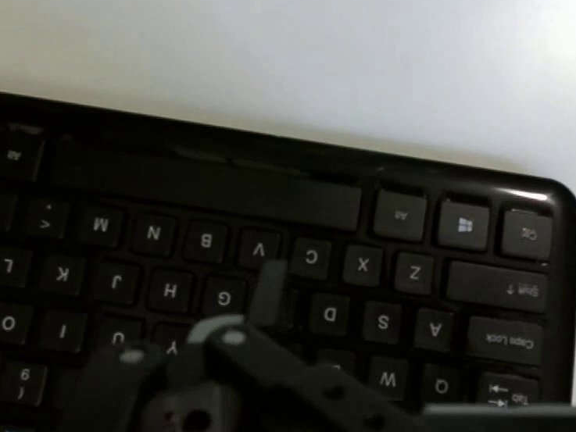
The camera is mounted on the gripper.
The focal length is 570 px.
Between the Ctrl key near (527, 233) and the spot at pixel (491, 37), the distance is 0.084 m.
Along the camera's viewing axis, the Ctrl key near (527, 233) is 0.204 m out.
The nearer to the camera, of the spot at pixel (35, 20) and the spot at pixel (252, 330), is the spot at pixel (252, 330).
